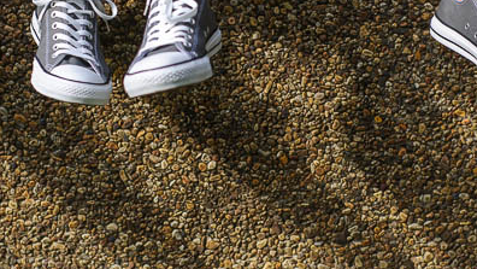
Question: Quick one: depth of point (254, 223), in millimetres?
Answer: Approximately 1208 millimetres.

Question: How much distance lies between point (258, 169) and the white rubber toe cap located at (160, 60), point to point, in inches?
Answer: Approximately 14.4 inches.

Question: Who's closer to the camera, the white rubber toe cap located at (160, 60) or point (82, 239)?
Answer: The white rubber toe cap located at (160, 60).

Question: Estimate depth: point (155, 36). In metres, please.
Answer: Approximately 0.956 metres.

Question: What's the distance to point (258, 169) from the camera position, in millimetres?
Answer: Approximately 1192 millimetres.

